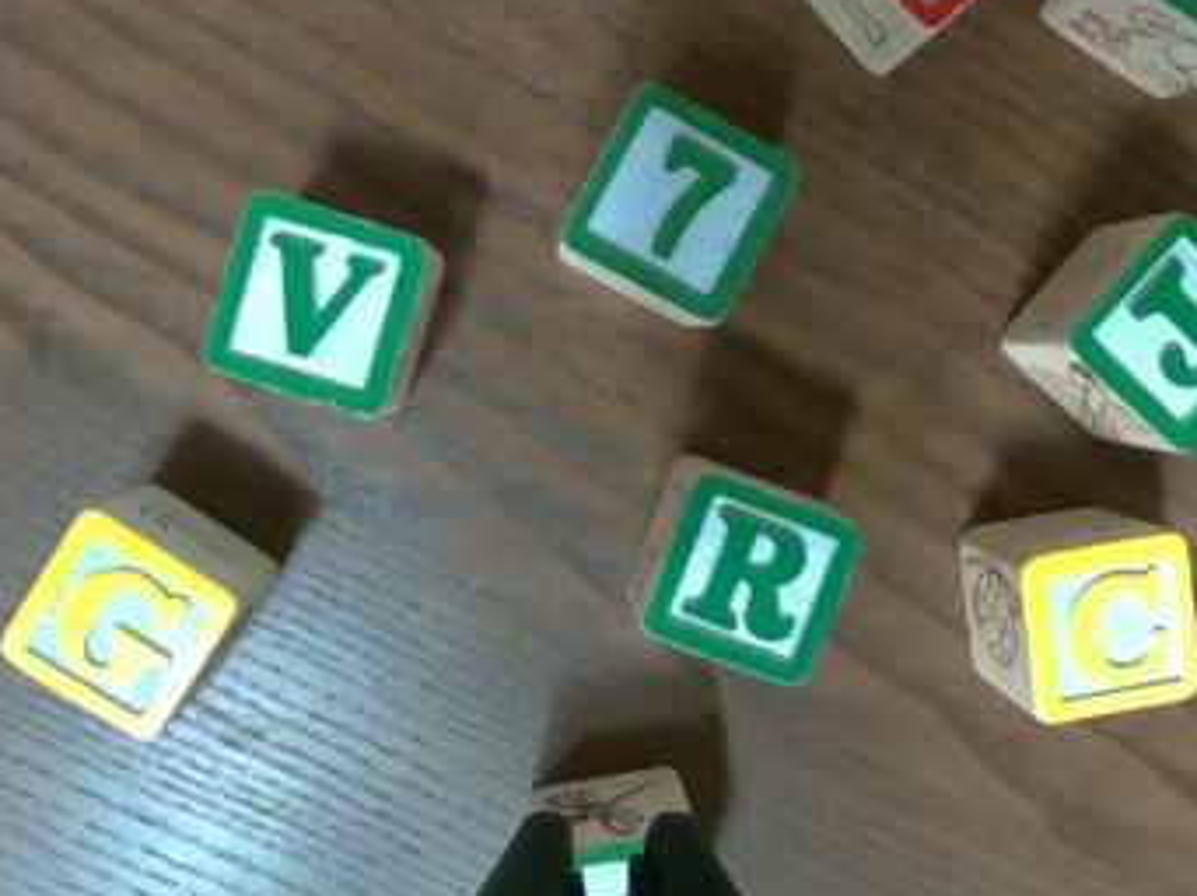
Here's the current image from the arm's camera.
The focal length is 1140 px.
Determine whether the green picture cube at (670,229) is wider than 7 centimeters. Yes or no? No.
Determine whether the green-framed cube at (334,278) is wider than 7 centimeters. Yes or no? No.
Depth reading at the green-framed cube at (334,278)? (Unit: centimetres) Around 18.2 centimeters.
